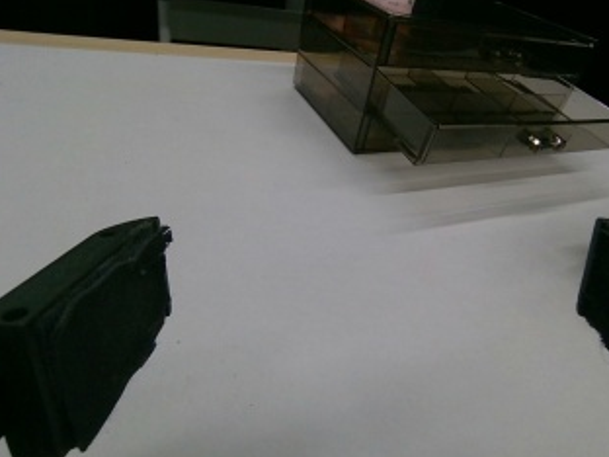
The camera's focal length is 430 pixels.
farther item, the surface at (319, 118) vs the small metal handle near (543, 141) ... The surface at (319, 118).
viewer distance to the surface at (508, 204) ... 12.6 in.
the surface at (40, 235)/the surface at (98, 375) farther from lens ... The surface at (40, 235).
